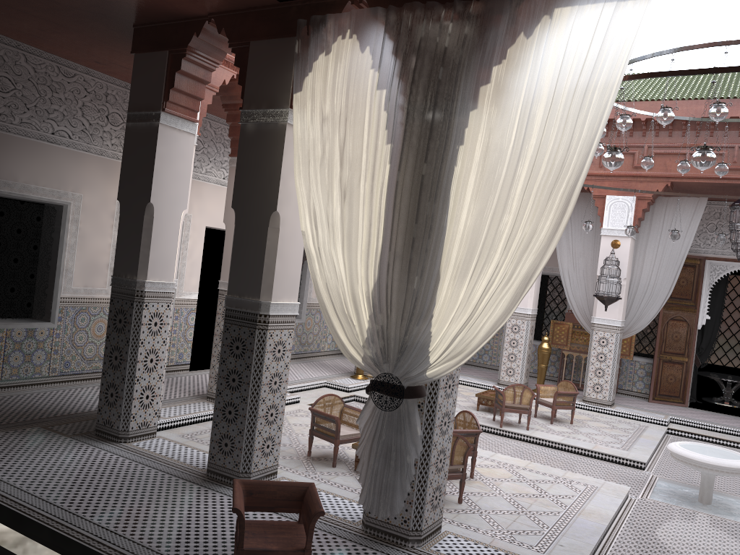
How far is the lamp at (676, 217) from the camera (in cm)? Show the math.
Opposite edges: (677, 198), (677, 240)
True span ≈ 31.2 cm
Span in the image = 240 - 198 = 42 px
Focal length ≈ 640 px
Distance = focal length × true span / span in the image = 640 × 31.2 / 42 = 475.4 cm
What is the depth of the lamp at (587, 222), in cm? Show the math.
Opposite edges: (592, 191), (586, 232)
True span ≈ 31.8 cm
Span in the image = √((592 - 586)² + (232 - 191)²) = 41 px
Distance = focal length × true span / span in the image = 640 × 31.8 / 41 = 496.4 cm
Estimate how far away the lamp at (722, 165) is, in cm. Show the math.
Opposite edges: (728, 123), (716, 174)
True span ≈ 32.8 cm
Span in the image = √((728 - 716)² + (174 - 123)²) = 52 px
Distance = focal length × true span / span in the image = 640 × 32.8 / 52 = 403.7 cm
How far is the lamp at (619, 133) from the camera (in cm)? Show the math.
Opposite edges: (621, 109), (620, 150)
True span ≈ 25.3 cm
Span in the image = √((621 - 620)² + (150 - 109)²) = 41 px
Distance = focal length × true span / span in the image = 640 × 25.3 / 41 = 394.9 cm
